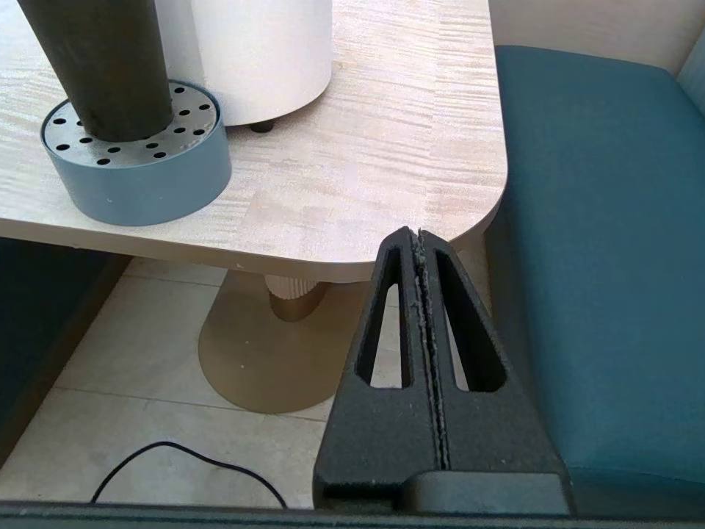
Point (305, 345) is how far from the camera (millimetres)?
1125 mm
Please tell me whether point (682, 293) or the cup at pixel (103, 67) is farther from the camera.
point (682, 293)
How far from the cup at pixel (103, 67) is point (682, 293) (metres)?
0.726 m
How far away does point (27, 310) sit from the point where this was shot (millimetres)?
869 mm
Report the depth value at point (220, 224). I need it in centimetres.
34.2 cm
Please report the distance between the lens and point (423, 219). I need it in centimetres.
33.6 cm
